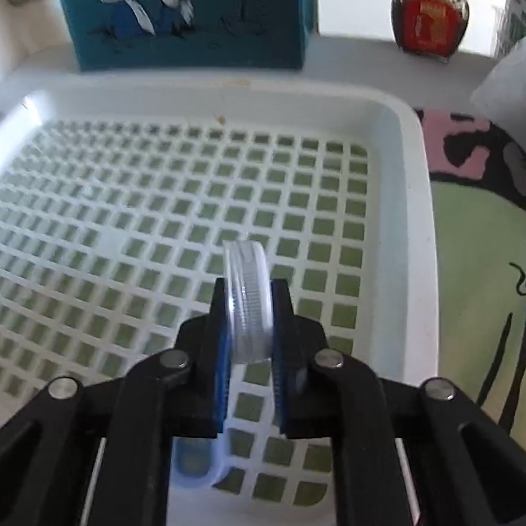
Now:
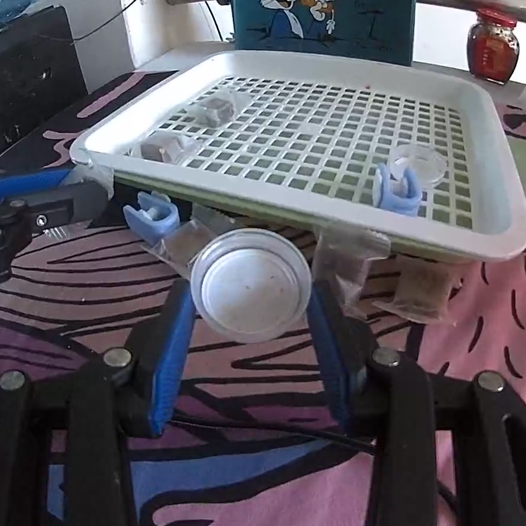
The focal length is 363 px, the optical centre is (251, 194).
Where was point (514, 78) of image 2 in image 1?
[462, 49]
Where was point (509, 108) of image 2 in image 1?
[454, 121]
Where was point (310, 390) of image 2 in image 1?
out of view
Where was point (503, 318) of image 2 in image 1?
out of view
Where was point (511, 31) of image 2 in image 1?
out of view
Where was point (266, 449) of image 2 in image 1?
out of view
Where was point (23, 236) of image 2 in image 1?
moved
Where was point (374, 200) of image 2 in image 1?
hidden
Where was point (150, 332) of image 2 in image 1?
on the gripper
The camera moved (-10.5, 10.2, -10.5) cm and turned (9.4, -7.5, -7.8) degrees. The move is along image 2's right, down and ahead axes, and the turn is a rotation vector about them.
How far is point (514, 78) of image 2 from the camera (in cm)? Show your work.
Same point in image 1: (462, 49)
Lens distortion: too large to triangulate
Estimated depth ~ 41.8 cm
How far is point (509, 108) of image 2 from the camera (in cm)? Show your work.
Same point in image 1: (454, 121)
Lens distortion: too large to triangulate
Estimated depth ~ 32.4 cm
